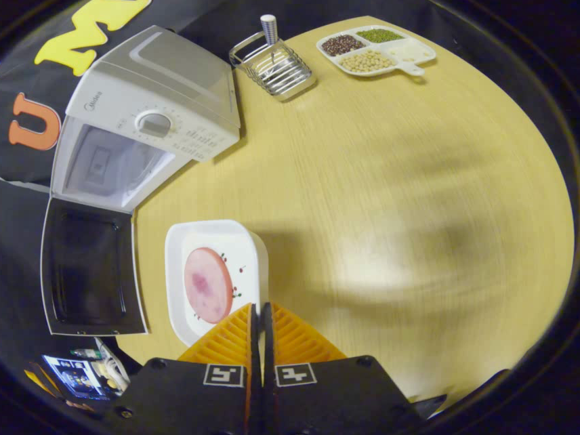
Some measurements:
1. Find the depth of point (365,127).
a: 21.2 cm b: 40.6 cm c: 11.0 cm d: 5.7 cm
a
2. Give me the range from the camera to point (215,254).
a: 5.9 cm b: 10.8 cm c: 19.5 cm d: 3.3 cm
c
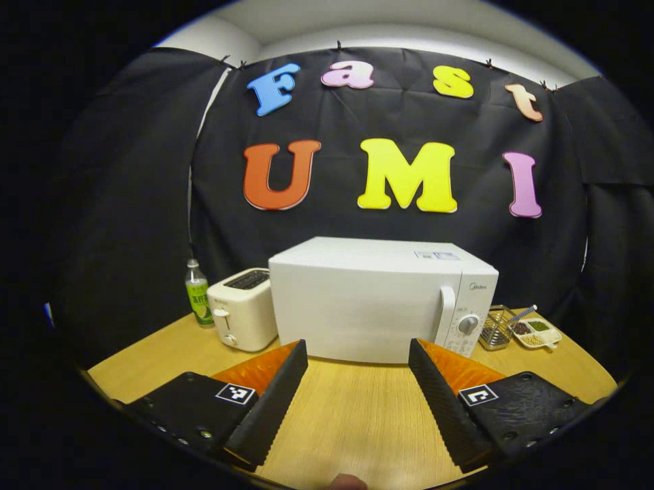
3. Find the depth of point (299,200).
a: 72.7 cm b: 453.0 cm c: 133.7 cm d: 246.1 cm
a
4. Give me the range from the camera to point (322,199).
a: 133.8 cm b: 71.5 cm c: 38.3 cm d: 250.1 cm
b
